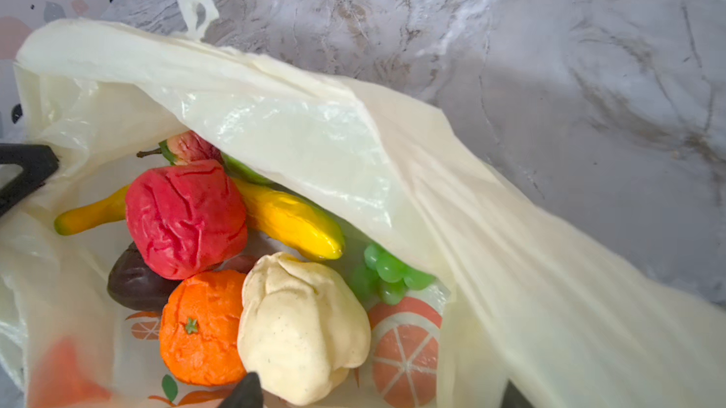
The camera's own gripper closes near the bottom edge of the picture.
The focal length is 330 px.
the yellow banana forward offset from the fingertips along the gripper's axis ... 123 millimetres
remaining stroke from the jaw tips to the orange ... 82 millimetres
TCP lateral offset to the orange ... Left by 105 millimetres
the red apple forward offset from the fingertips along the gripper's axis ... 102 millimetres
